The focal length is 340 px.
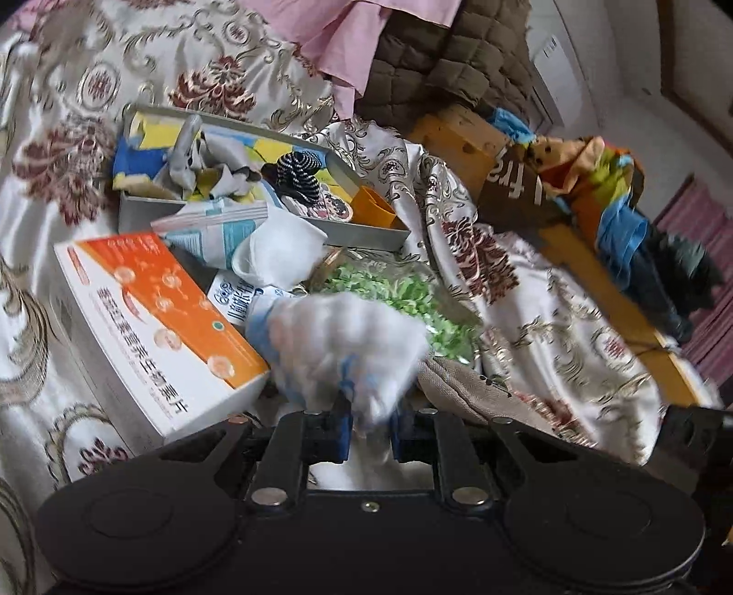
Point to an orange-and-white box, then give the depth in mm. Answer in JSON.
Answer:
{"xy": [150, 320], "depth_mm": 139}

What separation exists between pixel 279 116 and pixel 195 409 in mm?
558

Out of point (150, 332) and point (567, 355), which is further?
point (567, 355)

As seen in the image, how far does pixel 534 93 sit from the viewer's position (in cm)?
147.3

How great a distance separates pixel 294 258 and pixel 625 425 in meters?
0.472

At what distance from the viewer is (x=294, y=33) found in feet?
2.278

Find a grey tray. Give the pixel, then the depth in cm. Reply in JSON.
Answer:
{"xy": [138, 215], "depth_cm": 20.7}

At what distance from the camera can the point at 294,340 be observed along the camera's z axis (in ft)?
0.523

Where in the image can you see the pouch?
(462, 389)

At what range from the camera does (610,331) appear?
16.72 inches

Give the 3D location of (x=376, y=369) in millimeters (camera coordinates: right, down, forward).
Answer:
(2, 22, 140)

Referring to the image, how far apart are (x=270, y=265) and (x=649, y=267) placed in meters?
0.563

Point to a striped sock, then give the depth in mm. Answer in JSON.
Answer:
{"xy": [295, 175], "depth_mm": 338}

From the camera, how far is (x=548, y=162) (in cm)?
52.9

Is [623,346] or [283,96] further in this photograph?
[283,96]

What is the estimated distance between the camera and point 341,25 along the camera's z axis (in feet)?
1.916

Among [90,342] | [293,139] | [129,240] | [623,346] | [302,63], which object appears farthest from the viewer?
[302,63]

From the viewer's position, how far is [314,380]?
0.147 metres

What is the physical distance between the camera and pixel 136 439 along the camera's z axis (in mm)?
116

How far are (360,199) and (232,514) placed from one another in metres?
0.419

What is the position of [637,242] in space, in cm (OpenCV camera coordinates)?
(44.1, -12.1, 43.0)
